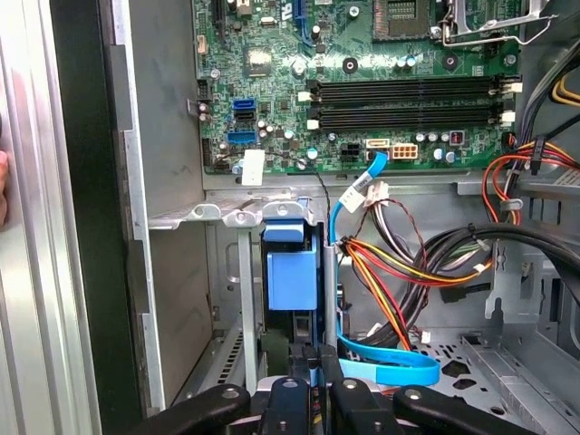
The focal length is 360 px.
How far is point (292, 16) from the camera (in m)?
0.27
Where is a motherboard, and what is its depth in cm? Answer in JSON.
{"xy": [319, 83], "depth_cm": 26.9}
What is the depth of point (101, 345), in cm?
14.9
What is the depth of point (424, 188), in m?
0.29
